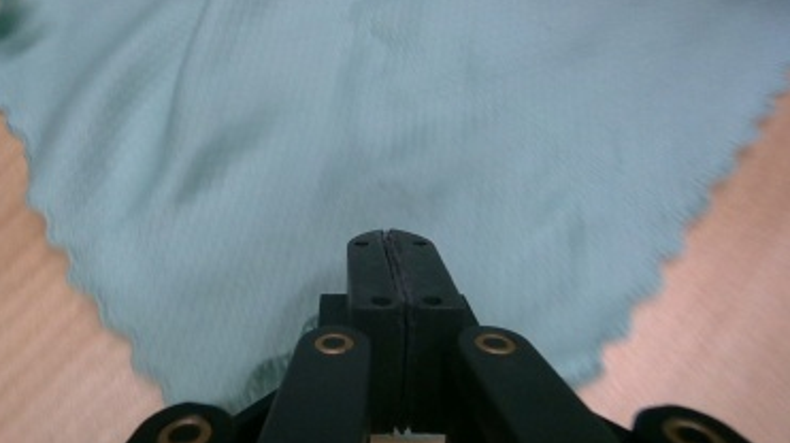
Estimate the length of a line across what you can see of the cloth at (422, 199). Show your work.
True size ≈ 19.7 cm
Edges: (28, 199), (705, 199)
Size in the image = 705 - 28 = 677 px
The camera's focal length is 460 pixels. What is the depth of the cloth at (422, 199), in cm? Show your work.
Depth = focal length * true size / size in the image = 460 * 19.7 / 677 = 13.4 cm
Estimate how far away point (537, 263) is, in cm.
12.3
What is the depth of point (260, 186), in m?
0.137
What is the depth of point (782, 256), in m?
0.120
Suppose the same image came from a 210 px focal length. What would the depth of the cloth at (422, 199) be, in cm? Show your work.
Depth = focal length * true size / size in the image = 210 * 19.7 / 677 = 6.1 cm
